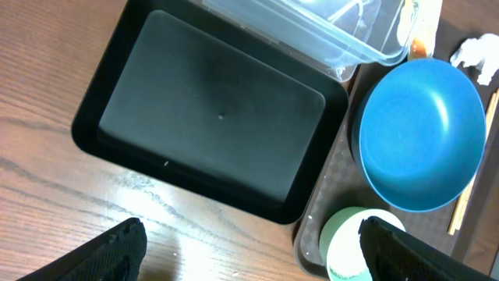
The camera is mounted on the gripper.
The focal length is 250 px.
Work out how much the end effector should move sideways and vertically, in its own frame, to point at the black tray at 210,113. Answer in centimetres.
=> Move the gripper 5.0 centimetres left and 3.6 centimetres down.
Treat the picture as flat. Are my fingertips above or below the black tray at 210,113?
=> The fingertips appear below the black tray at 210,113 in the picture.
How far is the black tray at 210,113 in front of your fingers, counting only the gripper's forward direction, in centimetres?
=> Estimated 22.8 centimetres.
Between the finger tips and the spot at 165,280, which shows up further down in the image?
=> In the image, the spot at 165,280 appears further down.
